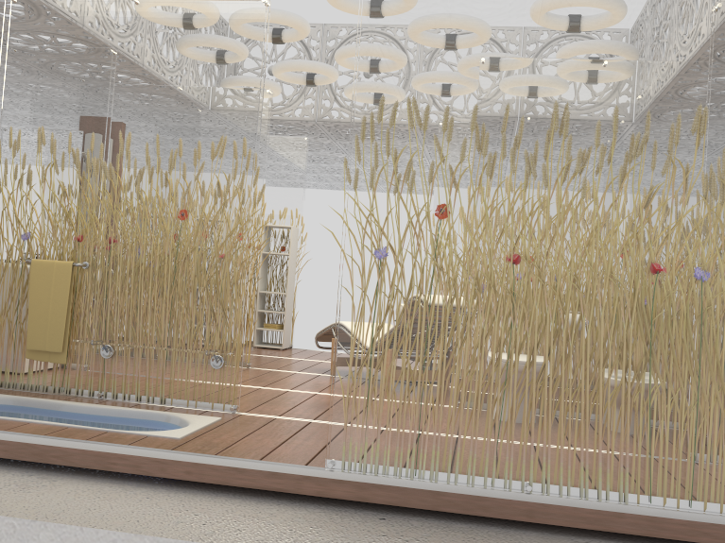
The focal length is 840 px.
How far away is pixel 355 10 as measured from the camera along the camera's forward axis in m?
6.61

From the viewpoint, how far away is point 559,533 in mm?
3725

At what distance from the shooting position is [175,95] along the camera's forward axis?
17.3ft

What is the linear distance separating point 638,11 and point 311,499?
2.64m

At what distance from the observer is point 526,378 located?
12.1ft

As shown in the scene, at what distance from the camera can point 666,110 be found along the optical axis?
3.63m

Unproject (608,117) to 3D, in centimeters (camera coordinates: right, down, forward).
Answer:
(107, -67, 366)

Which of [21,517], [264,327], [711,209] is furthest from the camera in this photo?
[264,327]

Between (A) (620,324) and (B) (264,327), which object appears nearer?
(A) (620,324)

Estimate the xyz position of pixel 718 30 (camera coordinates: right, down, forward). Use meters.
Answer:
(1.52, -1.03, 3.61)

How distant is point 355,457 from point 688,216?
1.78m

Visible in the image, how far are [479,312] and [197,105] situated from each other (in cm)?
250

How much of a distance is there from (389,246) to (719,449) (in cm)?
162

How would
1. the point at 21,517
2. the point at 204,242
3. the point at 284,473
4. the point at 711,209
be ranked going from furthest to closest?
the point at 204,242, the point at 284,473, the point at 711,209, the point at 21,517

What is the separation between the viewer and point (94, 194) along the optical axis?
5.33 meters

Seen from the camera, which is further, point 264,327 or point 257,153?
point 264,327

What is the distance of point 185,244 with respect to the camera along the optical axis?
523cm

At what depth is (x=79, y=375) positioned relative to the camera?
5310 mm

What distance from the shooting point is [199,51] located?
5.25 m

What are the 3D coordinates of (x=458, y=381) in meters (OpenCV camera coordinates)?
(0.42, 0.49, 3.73)

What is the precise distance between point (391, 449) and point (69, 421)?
2028 millimetres

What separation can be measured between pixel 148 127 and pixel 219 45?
690 mm

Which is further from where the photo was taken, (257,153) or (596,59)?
(257,153)
